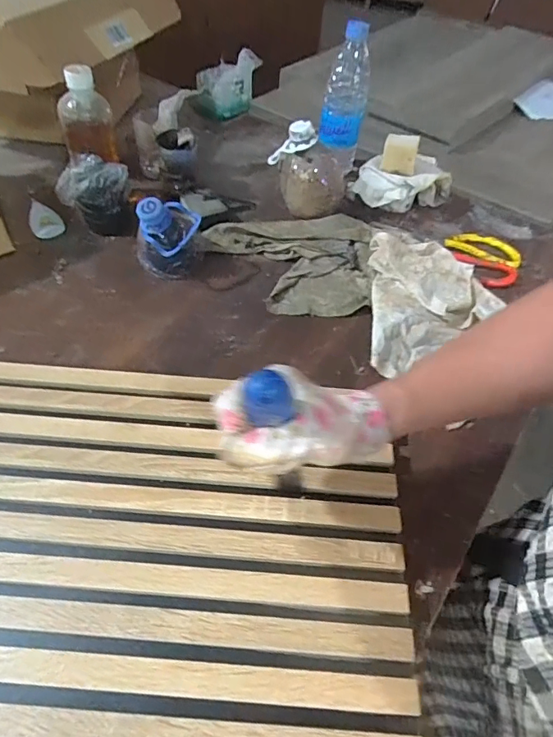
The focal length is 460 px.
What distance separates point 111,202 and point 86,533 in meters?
0.43

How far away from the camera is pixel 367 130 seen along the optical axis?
3.672 feet

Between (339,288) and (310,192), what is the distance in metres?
0.15

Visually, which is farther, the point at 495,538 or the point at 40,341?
the point at 40,341

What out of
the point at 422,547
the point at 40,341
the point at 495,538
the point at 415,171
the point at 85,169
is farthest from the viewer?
the point at 415,171

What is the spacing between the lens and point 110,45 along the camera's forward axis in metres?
0.67

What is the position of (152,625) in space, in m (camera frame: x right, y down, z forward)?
(-0.089, 0.185, 0.331)

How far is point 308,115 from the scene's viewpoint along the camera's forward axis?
1.15 meters

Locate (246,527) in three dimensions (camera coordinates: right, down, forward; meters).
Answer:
(-0.025, 0.134, 0.388)

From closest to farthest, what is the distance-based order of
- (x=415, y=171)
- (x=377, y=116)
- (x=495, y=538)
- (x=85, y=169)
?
(x=495, y=538), (x=85, y=169), (x=415, y=171), (x=377, y=116)

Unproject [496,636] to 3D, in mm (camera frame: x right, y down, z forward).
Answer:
(181, 220, 379)

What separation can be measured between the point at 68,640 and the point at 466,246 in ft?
2.12

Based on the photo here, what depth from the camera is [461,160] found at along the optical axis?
3.381 feet

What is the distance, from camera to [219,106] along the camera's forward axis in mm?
853

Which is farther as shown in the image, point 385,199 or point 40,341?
point 385,199

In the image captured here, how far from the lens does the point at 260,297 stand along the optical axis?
0.59 meters

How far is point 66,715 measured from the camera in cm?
29.6

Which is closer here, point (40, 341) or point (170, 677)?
point (170, 677)

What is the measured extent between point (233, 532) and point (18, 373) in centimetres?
27.4

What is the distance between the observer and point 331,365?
0.53m

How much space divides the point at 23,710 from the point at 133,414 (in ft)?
0.76

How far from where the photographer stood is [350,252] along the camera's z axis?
2.092ft

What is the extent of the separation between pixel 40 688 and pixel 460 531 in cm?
34.3
